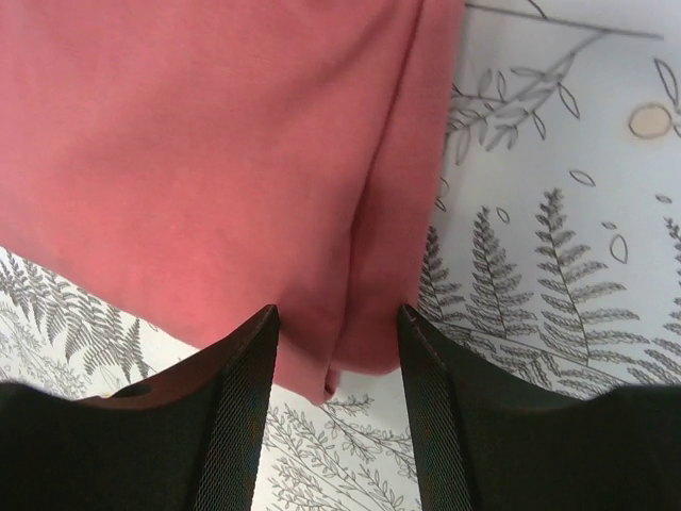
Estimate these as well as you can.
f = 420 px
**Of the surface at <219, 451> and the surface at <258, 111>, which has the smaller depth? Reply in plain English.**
The nearer to the camera, of the surface at <219, 451> and the surface at <258, 111>, is the surface at <219, 451>.

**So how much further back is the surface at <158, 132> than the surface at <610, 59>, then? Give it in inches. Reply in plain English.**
Measured from the camera, the surface at <158, 132> sits behind the surface at <610, 59> by 2 inches.

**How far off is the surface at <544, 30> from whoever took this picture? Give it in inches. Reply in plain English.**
The surface at <544, 30> lies at roughly 4 inches from the camera.

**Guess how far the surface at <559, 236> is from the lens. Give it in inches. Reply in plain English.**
Looking through the camera, the surface at <559, 236> is about 5 inches away.

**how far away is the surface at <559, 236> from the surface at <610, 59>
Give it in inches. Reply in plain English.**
The direct distance between the surface at <610, 59> and the surface at <559, 236> works out to 2 inches.

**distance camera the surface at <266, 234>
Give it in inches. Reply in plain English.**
The surface at <266, 234> is at a depth of 6 inches.

